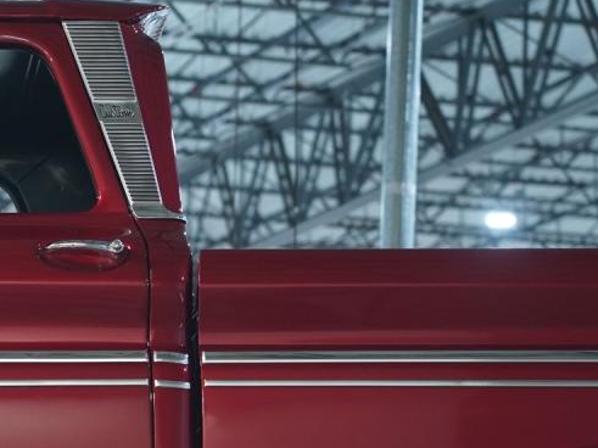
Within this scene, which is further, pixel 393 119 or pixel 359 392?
pixel 393 119

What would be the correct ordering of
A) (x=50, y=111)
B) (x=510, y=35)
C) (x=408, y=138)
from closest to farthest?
(x=50, y=111) → (x=408, y=138) → (x=510, y=35)

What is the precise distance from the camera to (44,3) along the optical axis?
161 inches

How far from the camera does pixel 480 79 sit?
28648 mm

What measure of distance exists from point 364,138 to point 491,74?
2710 mm

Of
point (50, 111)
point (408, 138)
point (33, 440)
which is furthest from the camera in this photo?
point (408, 138)

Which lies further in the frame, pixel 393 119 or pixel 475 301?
pixel 393 119

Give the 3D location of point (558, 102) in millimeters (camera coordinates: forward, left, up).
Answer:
(26264, -4311, 2017)

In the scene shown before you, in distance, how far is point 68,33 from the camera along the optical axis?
4.04 m

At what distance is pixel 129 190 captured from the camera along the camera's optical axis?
394cm

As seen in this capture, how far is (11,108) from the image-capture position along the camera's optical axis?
14.1 ft

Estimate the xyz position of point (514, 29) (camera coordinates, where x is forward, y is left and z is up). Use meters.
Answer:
(25.69, -3.50, 3.18)

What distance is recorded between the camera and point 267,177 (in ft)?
109

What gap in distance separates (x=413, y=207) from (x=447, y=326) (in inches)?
323

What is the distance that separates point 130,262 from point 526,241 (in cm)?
3986

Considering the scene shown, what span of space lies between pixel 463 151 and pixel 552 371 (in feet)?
74.3

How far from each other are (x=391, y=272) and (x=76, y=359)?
0.82 m

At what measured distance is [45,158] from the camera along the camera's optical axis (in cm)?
436

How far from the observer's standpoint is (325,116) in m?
30.3

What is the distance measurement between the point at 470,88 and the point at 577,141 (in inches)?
234

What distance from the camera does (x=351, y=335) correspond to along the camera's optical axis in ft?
12.2

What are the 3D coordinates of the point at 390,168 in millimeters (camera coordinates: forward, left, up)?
(11944, -698, 426)
